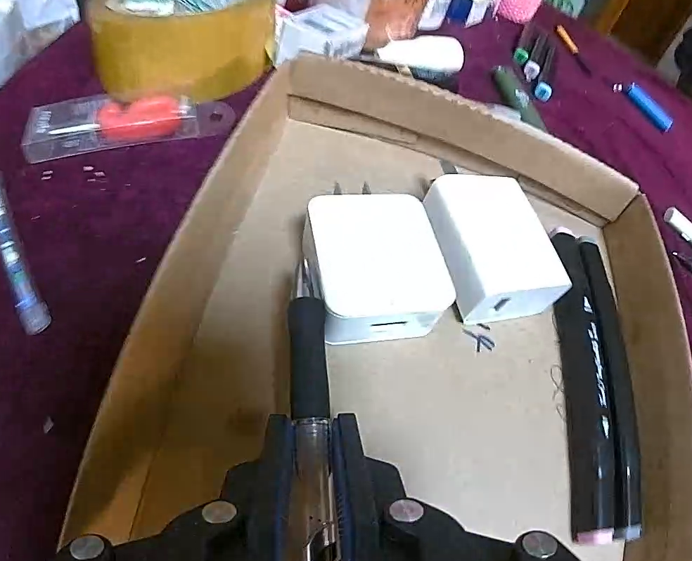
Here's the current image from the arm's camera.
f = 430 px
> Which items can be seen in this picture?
In view are a cardboard box, two white power adapters, a pen held by a gripper, several markers, a large roll of tape, a clear package with a red item inside, and a dark purple cloth.
> closer one? the cardboard tray at [660, 347] / the spot at pixel [113, 342]
the spot at pixel [113, 342]
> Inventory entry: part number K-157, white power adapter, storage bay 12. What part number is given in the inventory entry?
K-157
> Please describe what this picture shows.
A black gripper holds a pen with a black grip over a cardboard box containing two white power adapters and two black markers, with assorted items scattered on the dark purple cloth around it.
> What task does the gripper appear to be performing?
The gripper appears to be placing a pen into, or picking it up from, a shallow cardboard box.
> What distance is the spot at [311, 396] from the camera at? A rough figure will do. Spell it out.
twelve centimetres
